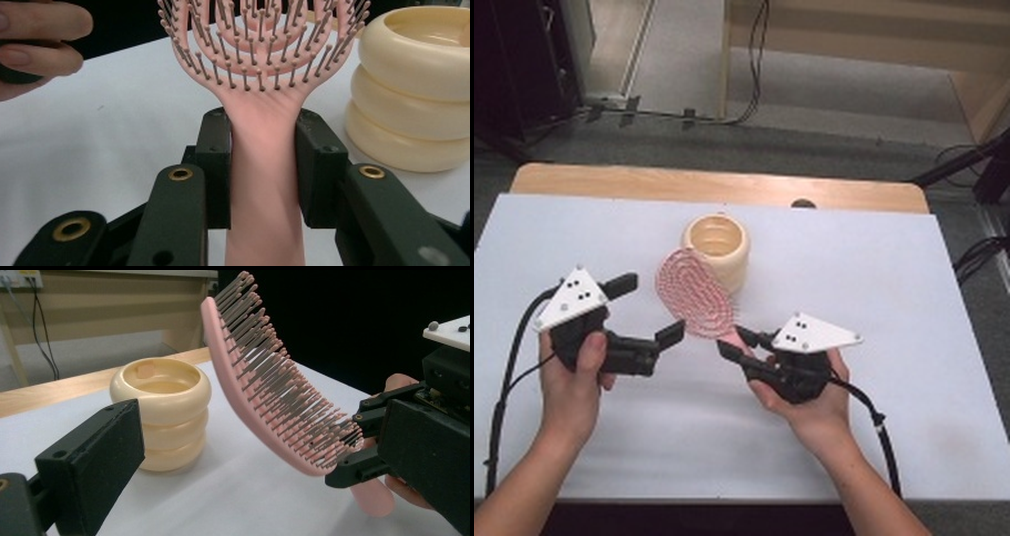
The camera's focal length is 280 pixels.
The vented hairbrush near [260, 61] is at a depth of 9.5 cm.
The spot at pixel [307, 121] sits 9.8 cm from the camera.
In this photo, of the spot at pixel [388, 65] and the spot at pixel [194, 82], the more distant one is the spot at pixel [194, 82].
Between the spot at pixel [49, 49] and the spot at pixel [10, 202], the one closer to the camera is the spot at pixel [49, 49].
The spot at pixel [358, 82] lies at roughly 21.5 cm from the camera.
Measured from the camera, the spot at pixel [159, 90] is 34.4 cm away.
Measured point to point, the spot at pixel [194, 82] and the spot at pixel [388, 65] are 23.0 cm apart.
